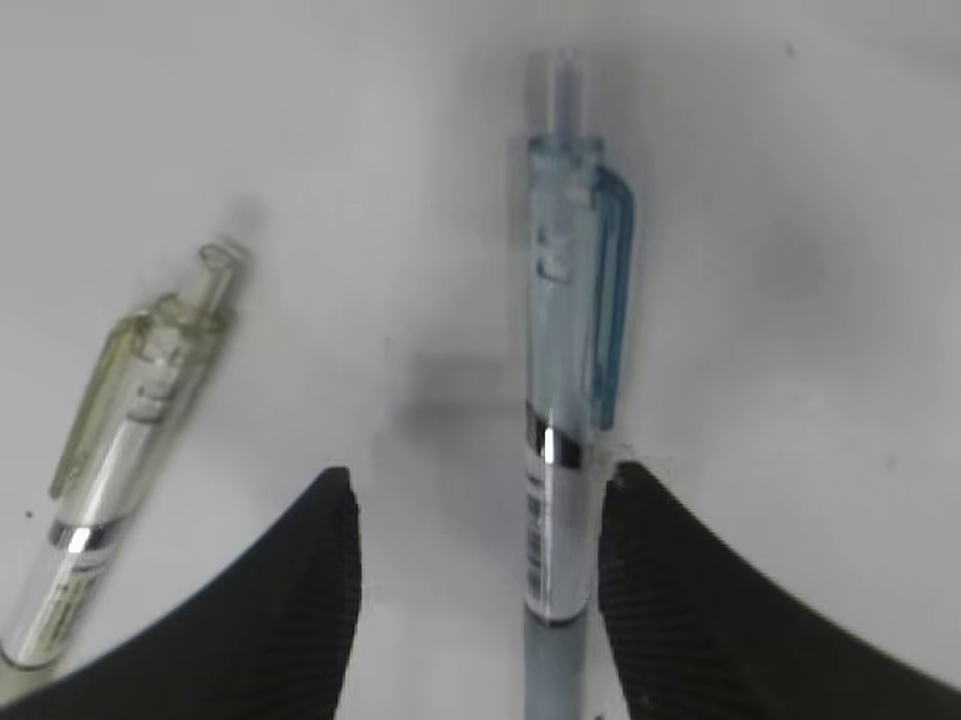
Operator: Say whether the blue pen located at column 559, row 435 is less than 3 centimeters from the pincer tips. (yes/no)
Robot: Yes
